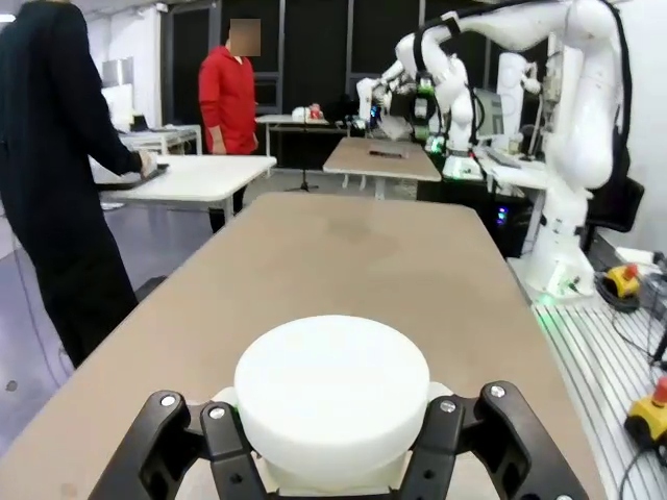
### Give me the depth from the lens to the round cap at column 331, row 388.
9.3cm

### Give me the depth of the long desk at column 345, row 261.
66.3cm

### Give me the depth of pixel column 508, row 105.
325.0cm

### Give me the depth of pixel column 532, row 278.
84.6cm

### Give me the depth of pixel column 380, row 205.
97.4cm

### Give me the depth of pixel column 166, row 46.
429.4cm

